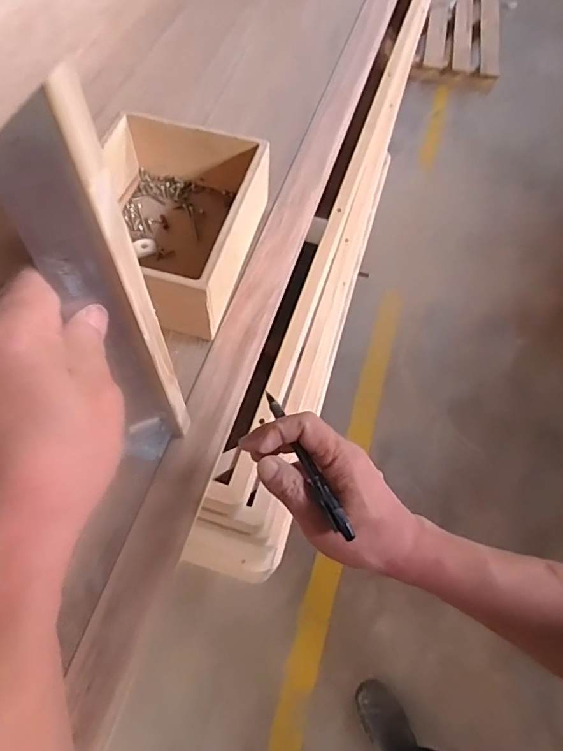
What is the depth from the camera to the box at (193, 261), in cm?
52.4
